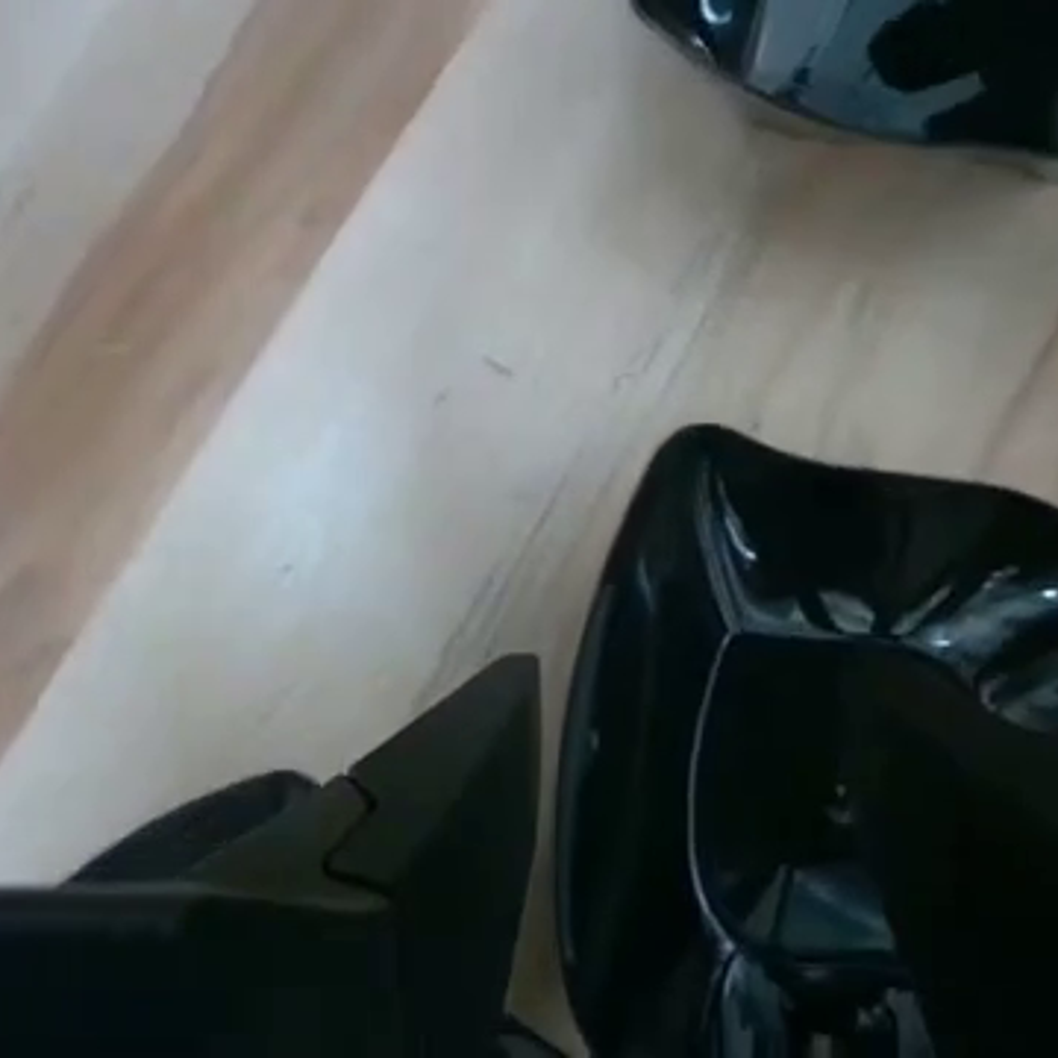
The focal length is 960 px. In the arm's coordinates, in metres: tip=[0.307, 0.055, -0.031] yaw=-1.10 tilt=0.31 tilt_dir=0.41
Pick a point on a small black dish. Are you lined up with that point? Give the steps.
Small black dish: at (724, 930)
Spot straight below the gripper: (692, 695)
Gap right in the image ≈ 0.003 m
Gap up in the image ≈ -0.026 m
Image right, in the arm's axes = (cos(yaw), sin(yaw)) = (cos(-1.10), sin(-1.10)) = (0.454, -0.891)
Image up, in the arm's axes = (-sin(yaw), cos(yaw)) = (0.891, 0.454)
Move = gap right * image right + gap up * image up = 0.003 * (0.454, -0.891) + (-0.026) * (0.891, 0.454) = (-0.022, -0.014) m
Goal = tip + move = (0.307, 0.055) + (-0.022, -0.014) = (0.285, 0.041) m
Distance to move = sqrt((-0.022)^2 + (-0.014)^2) = 0.026 m
Lined up (within 0.02 m)? 0.026 >= 0.02, so no
